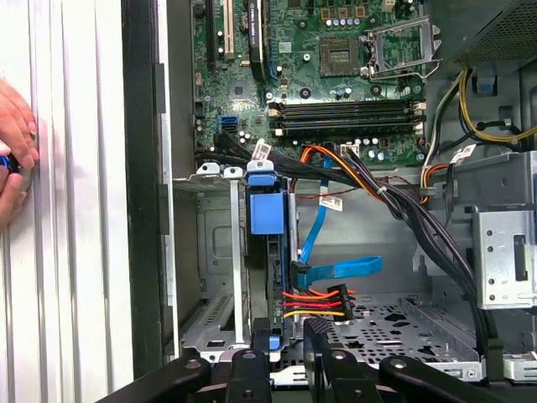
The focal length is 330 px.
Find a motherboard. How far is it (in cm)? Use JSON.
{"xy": [294, 75], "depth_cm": 36.0}
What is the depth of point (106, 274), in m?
0.39
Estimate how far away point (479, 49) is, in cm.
29.9
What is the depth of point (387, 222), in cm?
37.2
